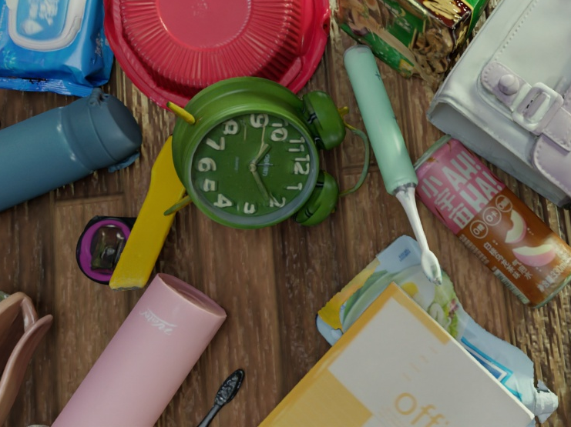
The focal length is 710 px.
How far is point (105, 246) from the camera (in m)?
0.562
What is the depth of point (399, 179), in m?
0.538
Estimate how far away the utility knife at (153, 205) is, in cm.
57.9
